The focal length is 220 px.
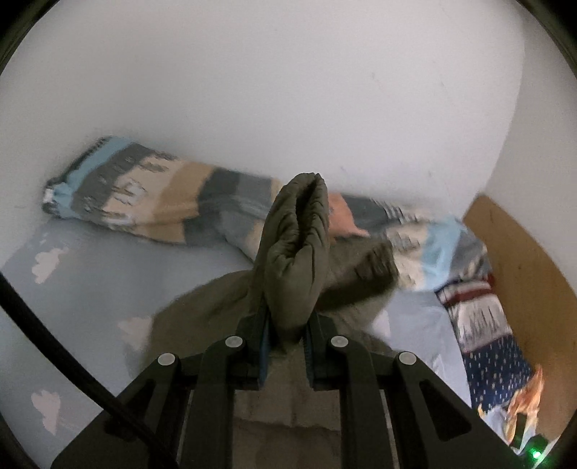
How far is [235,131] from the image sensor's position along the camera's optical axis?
0.872 metres

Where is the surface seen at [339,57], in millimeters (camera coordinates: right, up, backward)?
(218, 752, -657)

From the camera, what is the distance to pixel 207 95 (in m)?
0.771

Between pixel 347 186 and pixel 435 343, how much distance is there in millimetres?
771

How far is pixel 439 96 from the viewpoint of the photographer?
2.248 ft

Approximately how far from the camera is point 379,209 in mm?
705

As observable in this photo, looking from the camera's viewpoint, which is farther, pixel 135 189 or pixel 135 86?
pixel 135 86

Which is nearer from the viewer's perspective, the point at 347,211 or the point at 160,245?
the point at 160,245

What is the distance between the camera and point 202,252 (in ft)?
1.894

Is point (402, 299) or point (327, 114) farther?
point (327, 114)

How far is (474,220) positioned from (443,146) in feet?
1.435

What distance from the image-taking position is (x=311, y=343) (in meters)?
0.083

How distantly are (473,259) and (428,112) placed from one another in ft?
2.248

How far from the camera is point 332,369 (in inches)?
2.73

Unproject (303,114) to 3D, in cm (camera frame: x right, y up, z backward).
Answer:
(7.1, 53.0, -82.3)

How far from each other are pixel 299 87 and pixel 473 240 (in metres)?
0.883

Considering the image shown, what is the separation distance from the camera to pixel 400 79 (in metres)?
0.679

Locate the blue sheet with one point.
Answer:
[82, 281]
